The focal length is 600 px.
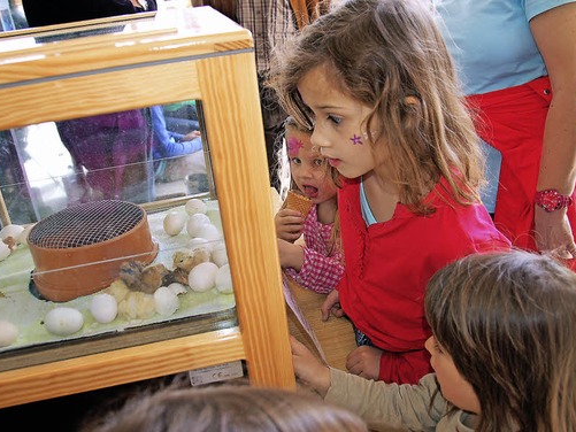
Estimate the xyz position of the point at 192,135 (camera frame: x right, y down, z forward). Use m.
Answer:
(-0.12, -0.10, 0.76)

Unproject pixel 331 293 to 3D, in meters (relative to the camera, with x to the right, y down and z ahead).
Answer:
(0.10, 0.17, 1.33)

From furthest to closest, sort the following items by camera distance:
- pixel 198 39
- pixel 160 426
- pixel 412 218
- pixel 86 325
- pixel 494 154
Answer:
1. pixel 494 154
2. pixel 412 218
3. pixel 86 325
4. pixel 198 39
5. pixel 160 426

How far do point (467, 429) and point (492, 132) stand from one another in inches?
26.7

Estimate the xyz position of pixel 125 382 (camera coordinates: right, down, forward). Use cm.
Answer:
(-21, 21, 77)

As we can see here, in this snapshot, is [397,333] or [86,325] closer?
[86,325]

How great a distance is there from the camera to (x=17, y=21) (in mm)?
3280

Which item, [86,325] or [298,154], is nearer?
[86,325]

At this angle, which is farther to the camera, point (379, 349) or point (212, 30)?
point (379, 349)

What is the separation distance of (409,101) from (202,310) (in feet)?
1.71

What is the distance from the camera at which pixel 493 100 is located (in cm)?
130

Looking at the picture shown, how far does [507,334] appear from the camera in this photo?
0.83 meters

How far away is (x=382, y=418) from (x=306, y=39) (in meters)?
0.69

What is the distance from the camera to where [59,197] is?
84 cm

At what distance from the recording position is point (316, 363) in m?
0.98

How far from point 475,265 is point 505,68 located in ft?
1.84

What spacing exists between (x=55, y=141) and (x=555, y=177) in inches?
38.5

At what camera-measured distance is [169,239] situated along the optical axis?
84cm

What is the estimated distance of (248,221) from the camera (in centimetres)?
71

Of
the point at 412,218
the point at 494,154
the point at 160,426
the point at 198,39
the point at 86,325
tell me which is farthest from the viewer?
the point at 494,154

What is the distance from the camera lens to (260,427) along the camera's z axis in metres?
0.49

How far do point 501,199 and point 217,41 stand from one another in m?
0.95

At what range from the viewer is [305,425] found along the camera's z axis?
1.69 feet
